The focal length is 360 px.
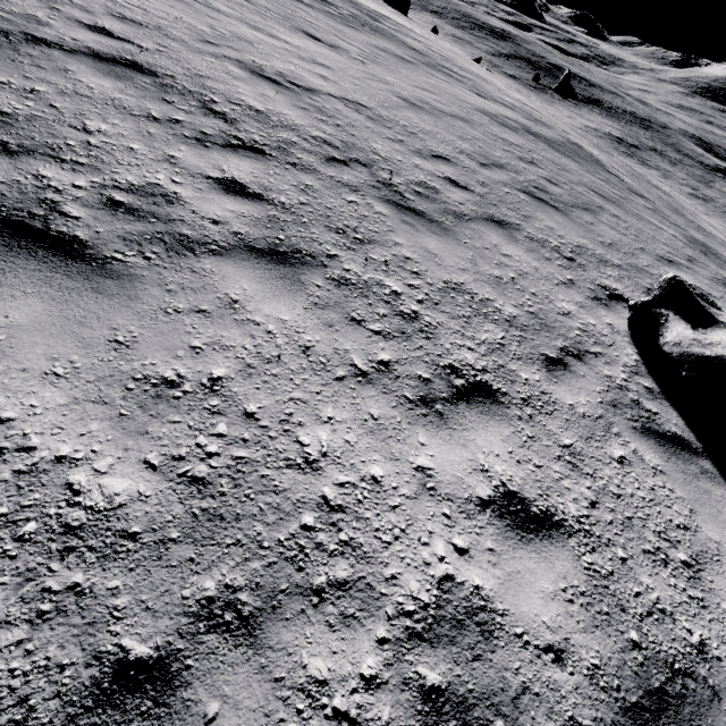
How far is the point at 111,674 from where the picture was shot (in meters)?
1.42

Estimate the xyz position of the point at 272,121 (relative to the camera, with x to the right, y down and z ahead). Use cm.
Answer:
(-135, -360, 543)

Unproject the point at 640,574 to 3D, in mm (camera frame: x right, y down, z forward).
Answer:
(1928, 1471, 2523)

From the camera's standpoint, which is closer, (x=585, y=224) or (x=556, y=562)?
(x=556, y=562)

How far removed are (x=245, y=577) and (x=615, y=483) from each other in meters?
2.97

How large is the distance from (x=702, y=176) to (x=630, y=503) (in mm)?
92033

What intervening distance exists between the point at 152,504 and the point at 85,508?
10.9 inches

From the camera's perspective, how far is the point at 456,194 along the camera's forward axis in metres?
6.16

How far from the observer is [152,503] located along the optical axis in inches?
71.7

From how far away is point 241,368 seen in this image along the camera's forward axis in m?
2.52

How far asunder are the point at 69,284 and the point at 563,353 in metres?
4.60

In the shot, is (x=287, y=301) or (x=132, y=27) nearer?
(x=287, y=301)

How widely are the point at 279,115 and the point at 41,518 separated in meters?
6.11

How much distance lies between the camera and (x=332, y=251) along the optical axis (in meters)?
3.85

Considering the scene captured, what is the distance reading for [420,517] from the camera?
2.25 meters

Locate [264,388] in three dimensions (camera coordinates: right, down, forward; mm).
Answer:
(-670, 174, 2479)

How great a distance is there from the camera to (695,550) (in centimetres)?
285

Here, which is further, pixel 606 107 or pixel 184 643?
pixel 606 107

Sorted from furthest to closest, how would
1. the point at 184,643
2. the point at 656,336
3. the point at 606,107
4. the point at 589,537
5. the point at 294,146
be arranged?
the point at 606,107 → the point at 294,146 → the point at 656,336 → the point at 589,537 → the point at 184,643

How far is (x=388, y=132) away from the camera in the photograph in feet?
23.0

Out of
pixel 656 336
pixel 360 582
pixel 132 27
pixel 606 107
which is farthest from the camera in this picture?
pixel 606 107

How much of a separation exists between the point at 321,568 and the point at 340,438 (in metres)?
0.79

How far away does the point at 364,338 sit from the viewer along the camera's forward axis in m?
3.15
